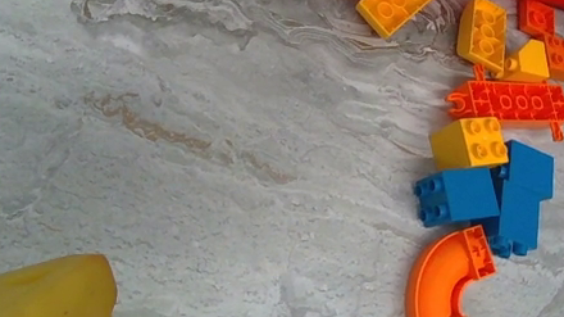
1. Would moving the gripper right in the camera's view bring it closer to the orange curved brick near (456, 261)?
yes
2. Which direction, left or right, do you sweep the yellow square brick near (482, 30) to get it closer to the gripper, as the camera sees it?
left
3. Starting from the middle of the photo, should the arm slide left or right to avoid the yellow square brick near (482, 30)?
left
